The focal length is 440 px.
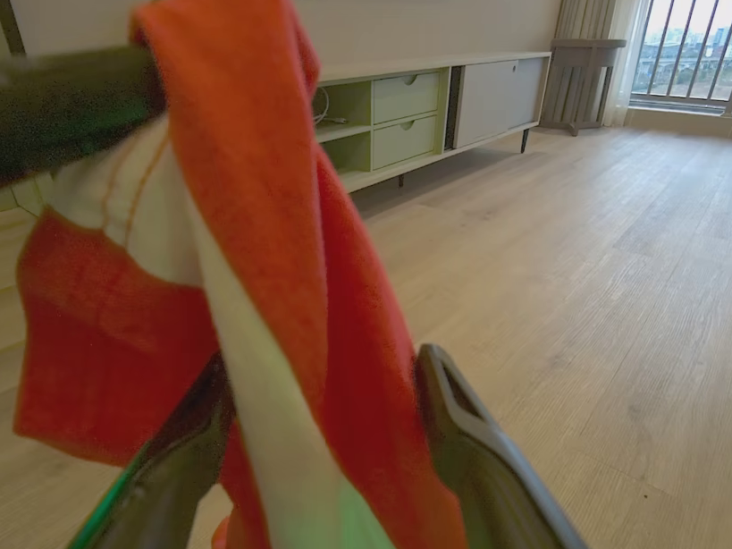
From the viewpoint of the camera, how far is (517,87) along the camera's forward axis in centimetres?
232.6

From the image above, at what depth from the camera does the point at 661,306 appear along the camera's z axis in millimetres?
1197

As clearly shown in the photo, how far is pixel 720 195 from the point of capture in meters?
2.04

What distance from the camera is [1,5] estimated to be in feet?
3.41

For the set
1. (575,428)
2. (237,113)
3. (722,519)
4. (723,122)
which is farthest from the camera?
(723,122)

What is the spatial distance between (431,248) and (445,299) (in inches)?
13.16

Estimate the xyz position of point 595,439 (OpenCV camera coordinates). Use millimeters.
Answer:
(392, 285, 786)

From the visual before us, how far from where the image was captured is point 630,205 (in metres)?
1.91

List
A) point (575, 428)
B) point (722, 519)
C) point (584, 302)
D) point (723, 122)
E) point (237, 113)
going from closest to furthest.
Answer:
1. point (237, 113)
2. point (722, 519)
3. point (575, 428)
4. point (584, 302)
5. point (723, 122)

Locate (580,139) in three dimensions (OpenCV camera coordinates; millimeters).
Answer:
(1394, -874, 3054)

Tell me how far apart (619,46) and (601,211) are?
1.96m

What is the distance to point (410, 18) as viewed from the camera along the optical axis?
210.8cm

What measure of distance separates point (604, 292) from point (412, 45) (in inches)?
59.43

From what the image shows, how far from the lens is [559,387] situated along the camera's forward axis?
2.969 ft

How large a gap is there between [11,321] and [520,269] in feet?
4.73

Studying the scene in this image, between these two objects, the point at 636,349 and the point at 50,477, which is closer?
the point at 50,477

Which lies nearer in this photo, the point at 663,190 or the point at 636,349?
the point at 636,349

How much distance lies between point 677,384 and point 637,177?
5.511 ft

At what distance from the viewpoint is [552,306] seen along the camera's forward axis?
1.18 m

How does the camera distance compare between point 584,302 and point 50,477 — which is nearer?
point 50,477

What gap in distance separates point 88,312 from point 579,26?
394.3cm

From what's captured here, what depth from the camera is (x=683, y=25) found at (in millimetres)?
3353

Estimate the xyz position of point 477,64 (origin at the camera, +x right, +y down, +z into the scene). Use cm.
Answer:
(46.7, -88.0, 194.2)
